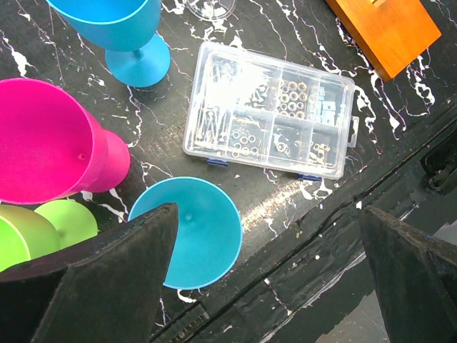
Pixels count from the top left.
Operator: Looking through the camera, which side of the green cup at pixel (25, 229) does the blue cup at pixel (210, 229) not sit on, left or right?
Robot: left
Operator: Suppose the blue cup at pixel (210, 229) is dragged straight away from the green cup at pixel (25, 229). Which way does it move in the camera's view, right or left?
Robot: right
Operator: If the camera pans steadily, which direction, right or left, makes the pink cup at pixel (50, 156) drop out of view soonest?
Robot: right
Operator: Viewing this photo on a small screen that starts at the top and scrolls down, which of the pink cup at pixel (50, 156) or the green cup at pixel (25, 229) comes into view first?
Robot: the pink cup
